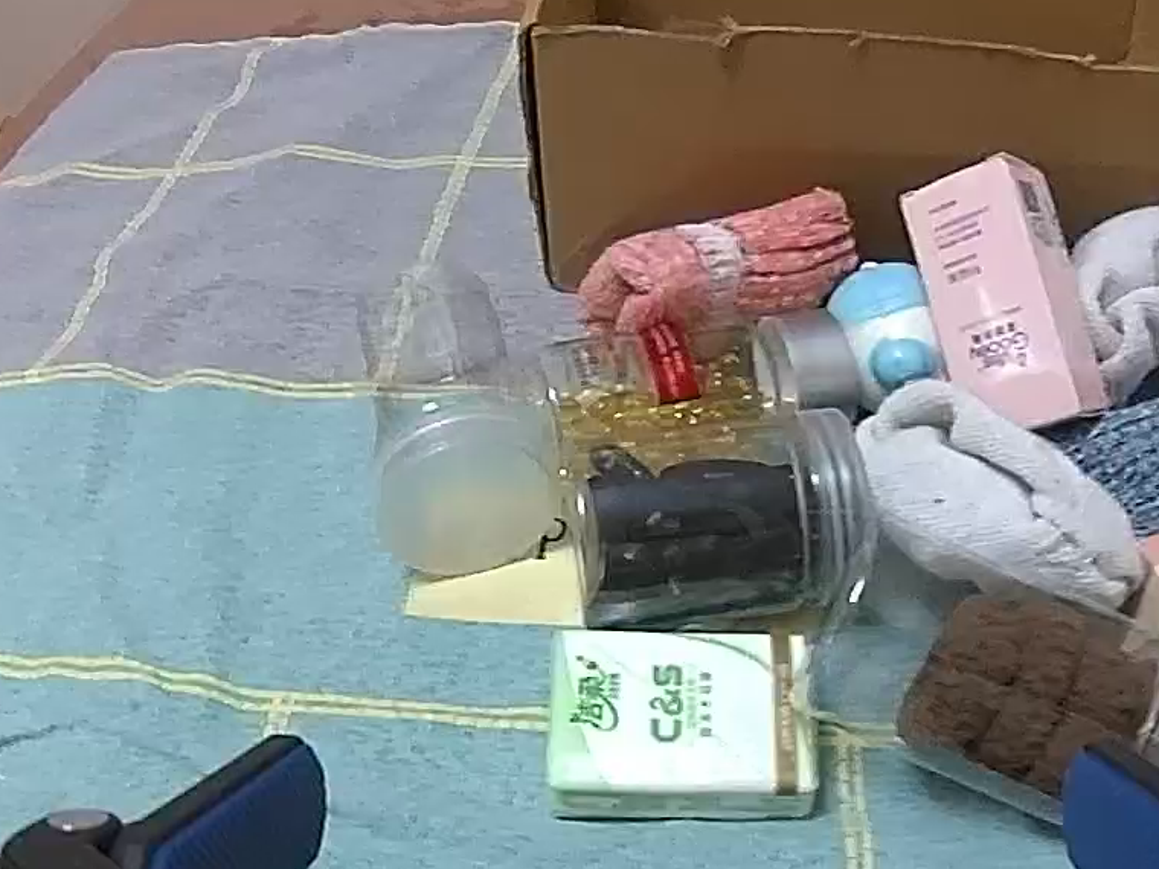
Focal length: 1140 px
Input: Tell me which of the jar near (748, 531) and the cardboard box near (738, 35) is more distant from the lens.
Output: the cardboard box
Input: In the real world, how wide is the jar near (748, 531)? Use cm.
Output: 5.2 cm
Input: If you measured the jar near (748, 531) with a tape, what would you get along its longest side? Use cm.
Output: 7.6 cm
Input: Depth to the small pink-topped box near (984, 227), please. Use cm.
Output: 31.8 cm
